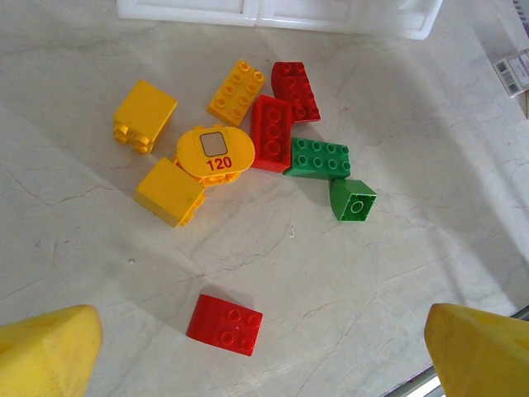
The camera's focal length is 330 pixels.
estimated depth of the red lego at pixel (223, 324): 236 millimetres
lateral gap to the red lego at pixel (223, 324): 27 millimetres left
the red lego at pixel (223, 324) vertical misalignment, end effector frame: 113 millimetres down
